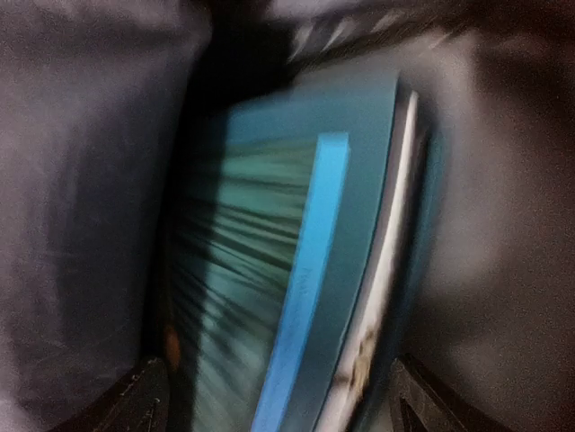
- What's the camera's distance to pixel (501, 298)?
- It's 77 millimetres away.
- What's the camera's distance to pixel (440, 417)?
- It's 63 millimetres away.
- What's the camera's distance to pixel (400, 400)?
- It's 89 millimetres away.
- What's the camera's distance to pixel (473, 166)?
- It's 90 millimetres away.
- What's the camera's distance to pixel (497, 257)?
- It's 80 millimetres away.
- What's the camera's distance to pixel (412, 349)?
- It's 95 millimetres away.
